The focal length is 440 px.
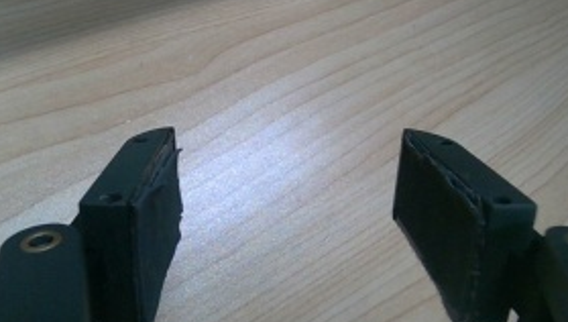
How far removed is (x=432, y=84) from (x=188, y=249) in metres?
0.141

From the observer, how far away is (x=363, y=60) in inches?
8.16

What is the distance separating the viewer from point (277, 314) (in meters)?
0.139

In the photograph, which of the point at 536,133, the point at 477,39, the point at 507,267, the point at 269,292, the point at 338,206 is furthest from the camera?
the point at 477,39

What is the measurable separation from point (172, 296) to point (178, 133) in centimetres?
5.8

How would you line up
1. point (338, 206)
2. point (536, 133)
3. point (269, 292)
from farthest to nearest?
point (536, 133)
point (338, 206)
point (269, 292)

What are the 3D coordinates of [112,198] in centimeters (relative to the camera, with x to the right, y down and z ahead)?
(-3.0, 0.7, 7.7)

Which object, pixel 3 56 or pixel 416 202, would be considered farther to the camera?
pixel 3 56

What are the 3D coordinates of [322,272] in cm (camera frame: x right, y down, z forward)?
(1.3, 3.8, 15.1)

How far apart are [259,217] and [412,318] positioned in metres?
0.063

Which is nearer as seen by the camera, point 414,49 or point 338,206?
point 338,206

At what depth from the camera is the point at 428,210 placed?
9.4 cm

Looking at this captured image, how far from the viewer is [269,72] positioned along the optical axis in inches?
7.30

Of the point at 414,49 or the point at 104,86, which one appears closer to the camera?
the point at 104,86

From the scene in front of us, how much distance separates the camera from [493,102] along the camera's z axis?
0.223 meters

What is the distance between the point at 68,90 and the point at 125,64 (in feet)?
0.077

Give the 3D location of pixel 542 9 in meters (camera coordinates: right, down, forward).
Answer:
(0.159, -0.093, 0.281)

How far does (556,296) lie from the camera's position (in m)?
0.066

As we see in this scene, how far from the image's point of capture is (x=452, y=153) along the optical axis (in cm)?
9.5

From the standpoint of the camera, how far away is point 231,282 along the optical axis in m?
0.139

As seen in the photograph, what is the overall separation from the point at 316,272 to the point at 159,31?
0.112m

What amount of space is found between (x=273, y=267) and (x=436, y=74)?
0.431 ft

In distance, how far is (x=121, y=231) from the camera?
0.246ft
